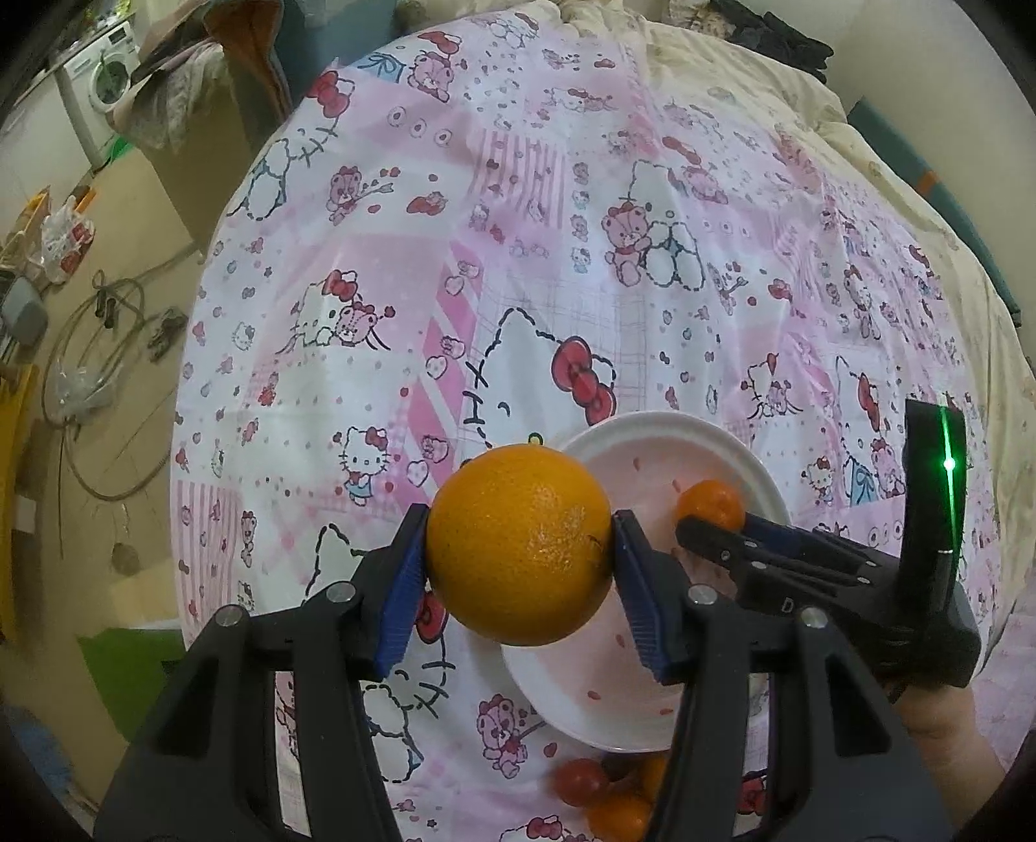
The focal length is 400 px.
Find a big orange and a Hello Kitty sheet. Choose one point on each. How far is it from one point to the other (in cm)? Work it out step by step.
Big orange: pixel (519, 527), depth ≈ 9.4 cm
Hello Kitty sheet: pixel (502, 229), depth ≈ 25.6 cm
Difference across the image ≈ 15.6 cm
Depth difference = 25.6 − 9.4 = 16.2 cm
Straight-line distance = √(difference across the image² + depth difference²) = √(15.6² + 16.2²) = 22.5 cm
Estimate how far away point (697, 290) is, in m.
0.261
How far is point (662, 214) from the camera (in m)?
0.275
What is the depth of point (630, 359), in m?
0.251
